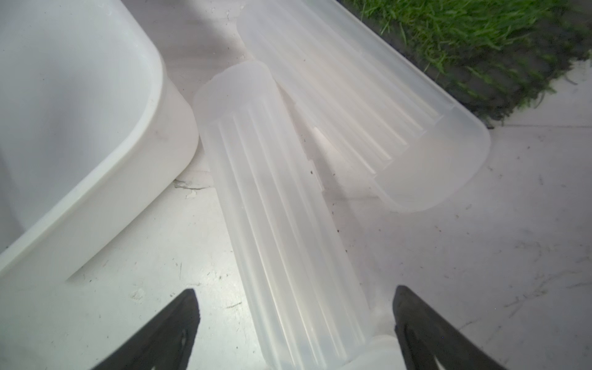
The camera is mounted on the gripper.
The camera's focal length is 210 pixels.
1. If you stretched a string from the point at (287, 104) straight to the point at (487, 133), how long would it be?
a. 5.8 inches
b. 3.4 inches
a. 5.8 inches
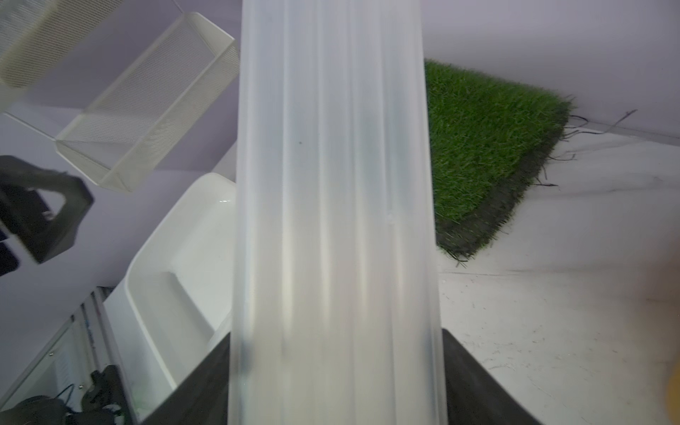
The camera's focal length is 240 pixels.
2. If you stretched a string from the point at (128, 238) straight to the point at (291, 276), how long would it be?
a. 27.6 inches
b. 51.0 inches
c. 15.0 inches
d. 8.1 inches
a. 27.6 inches
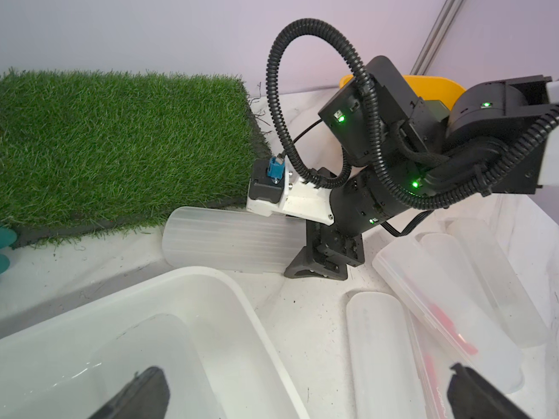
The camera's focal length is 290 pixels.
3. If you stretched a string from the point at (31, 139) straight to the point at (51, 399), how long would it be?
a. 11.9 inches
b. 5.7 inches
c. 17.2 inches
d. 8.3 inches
a. 11.9 inches
